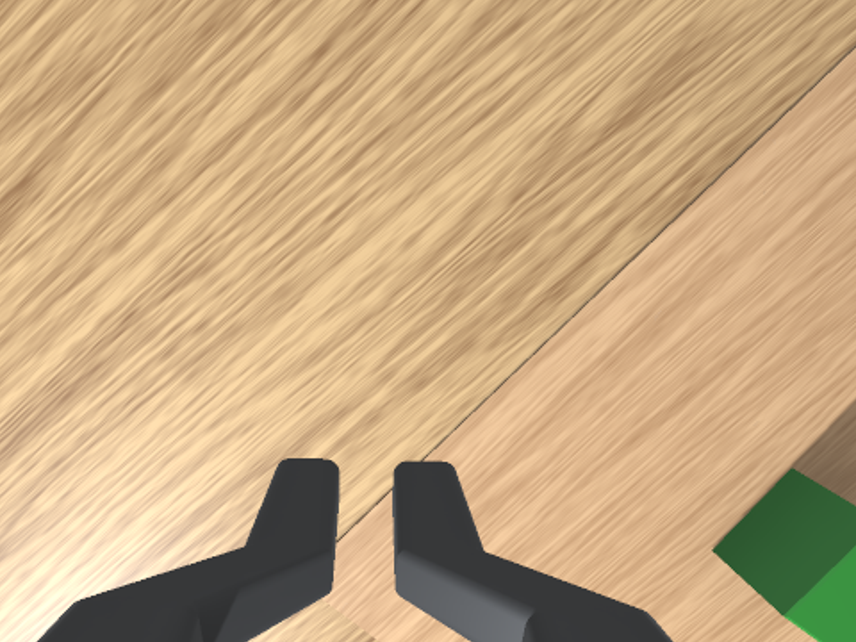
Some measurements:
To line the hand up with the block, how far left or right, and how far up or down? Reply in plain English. 154mm to the right and 97mm down.
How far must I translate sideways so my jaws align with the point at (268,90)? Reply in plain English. Close to 30mm to the left.
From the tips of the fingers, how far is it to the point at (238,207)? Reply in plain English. It measures 133mm.
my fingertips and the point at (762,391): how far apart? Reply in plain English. It's 204mm.
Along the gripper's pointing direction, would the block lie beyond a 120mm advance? no
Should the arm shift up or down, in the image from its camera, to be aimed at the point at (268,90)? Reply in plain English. Up.
